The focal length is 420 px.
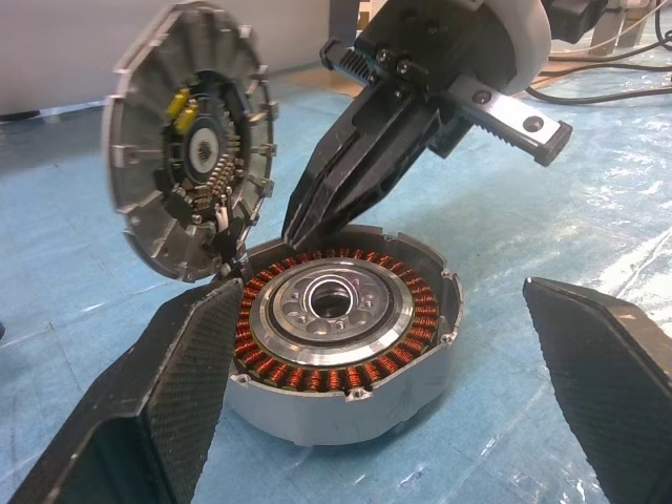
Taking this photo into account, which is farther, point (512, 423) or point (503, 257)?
point (503, 257)

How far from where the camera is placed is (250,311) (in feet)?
0.483

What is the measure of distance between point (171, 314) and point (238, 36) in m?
0.087

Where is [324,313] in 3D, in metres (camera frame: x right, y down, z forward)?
(-0.005, 0.021, 0.150)

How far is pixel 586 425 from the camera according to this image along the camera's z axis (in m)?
0.081

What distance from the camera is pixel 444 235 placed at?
241mm

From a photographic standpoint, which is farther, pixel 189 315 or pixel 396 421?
pixel 396 421

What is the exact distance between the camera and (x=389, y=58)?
0.146 meters

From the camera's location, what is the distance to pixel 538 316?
3.81 inches

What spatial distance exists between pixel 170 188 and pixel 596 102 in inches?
19.09

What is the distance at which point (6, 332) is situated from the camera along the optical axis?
18.9cm

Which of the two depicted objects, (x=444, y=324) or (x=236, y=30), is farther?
(x=444, y=324)

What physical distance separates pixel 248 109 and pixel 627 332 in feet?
0.407

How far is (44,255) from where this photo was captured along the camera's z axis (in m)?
0.246

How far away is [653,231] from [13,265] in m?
0.372

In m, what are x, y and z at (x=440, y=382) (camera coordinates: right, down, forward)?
(0.033, 0.042, 0.137)

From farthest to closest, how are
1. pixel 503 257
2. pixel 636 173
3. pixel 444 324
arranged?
pixel 636 173 → pixel 503 257 → pixel 444 324

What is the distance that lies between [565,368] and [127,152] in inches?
4.41

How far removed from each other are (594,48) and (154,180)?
0.782 m

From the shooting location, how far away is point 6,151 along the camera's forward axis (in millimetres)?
423

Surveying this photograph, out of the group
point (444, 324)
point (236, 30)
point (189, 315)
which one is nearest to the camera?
point (189, 315)

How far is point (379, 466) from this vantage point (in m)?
0.129

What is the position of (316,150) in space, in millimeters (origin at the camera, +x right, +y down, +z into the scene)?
(-9, -41, 164)
